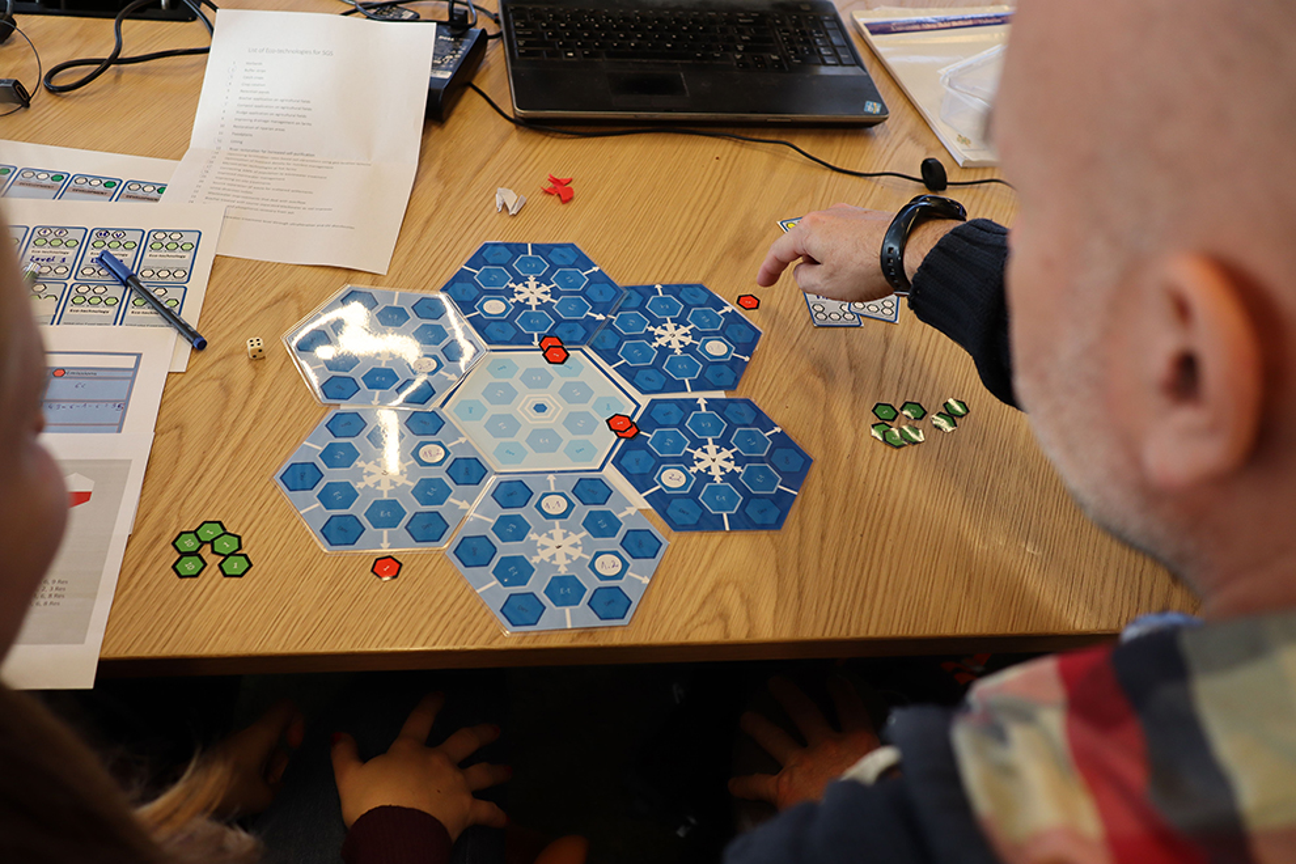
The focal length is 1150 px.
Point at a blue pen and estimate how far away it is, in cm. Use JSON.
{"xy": [151, 299], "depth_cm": 86.9}
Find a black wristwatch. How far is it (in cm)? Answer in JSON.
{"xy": [906, 229], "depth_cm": 92.9}
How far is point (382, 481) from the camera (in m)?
0.796
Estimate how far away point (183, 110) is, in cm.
104.5
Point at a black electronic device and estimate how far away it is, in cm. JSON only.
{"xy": [452, 67], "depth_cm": 109.3}
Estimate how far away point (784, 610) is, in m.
0.768
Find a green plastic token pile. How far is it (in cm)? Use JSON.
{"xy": [911, 418], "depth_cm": 88.5}
